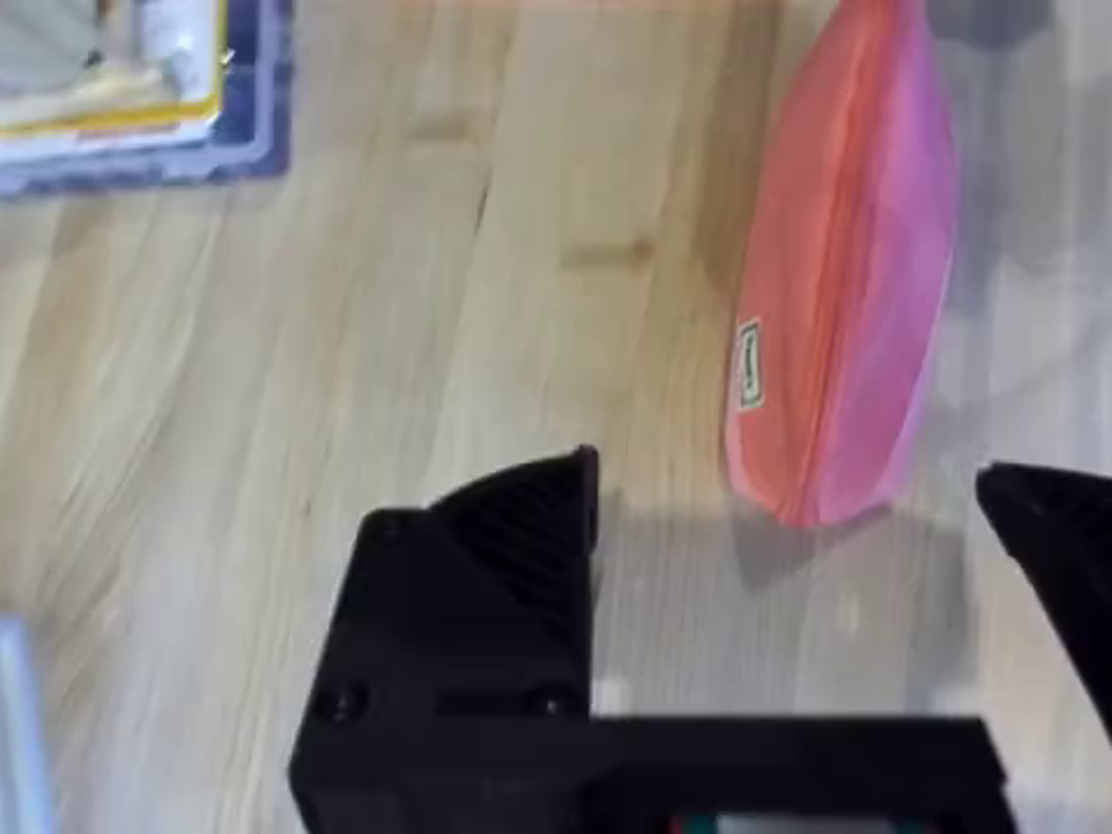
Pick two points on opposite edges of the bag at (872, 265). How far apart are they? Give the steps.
Physical size ≈ 7.9 cm
Opposite edges: (749, 241), (944, 280)
Size in pixels = √((944 - 749)² + (280 - 241)²) = 199 px
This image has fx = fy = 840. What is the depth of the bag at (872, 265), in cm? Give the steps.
Depth = focal length × physical size / size in pixels = 840 × 7.9 / 199 = 33.3 cm
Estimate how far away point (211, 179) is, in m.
0.45
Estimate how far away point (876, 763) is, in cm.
8.9
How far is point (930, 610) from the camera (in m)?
0.37
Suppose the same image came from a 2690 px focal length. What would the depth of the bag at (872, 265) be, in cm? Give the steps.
Depth = focal length × physical size / size in pixels = 2690 × 7.9 / 199 = 106.8 cm
